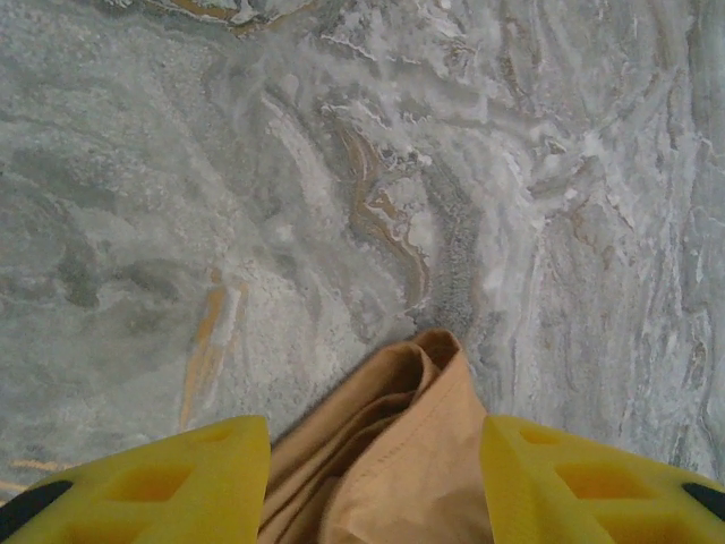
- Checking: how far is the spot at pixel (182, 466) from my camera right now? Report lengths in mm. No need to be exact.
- Looking through the camera, the spot at pixel (182, 466) is about 70 millimetres away.
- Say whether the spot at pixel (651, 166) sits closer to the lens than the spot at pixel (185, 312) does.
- Nope.
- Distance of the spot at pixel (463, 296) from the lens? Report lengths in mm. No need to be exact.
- By my estimate, the spot at pixel (463, 296) is 209 millimetres from the camera.
